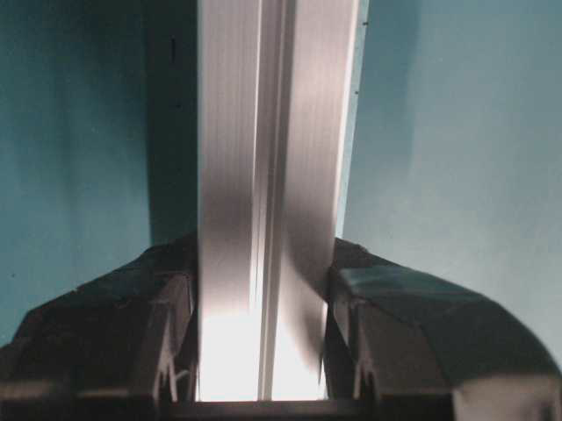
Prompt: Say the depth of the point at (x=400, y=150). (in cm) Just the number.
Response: 18

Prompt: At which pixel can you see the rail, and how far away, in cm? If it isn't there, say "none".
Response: (x=268, y=175), 11 centimetres

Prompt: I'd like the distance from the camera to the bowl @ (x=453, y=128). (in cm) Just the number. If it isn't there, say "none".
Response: none

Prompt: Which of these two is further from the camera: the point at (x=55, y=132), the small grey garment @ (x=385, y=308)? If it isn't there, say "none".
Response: none

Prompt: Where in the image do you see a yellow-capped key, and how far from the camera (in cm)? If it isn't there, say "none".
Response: none

